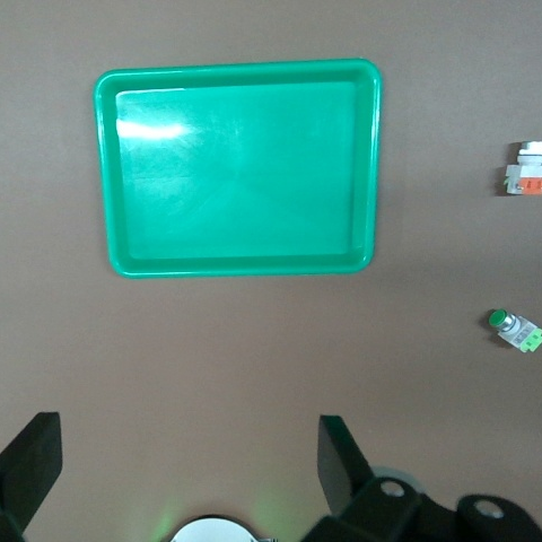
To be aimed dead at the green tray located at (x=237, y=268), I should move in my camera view up.
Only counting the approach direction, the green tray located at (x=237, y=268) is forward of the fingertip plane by 407 millimetres.
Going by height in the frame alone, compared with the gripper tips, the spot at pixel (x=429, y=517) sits lower.
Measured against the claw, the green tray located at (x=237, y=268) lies right.
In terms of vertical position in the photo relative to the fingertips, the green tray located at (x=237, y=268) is further up.
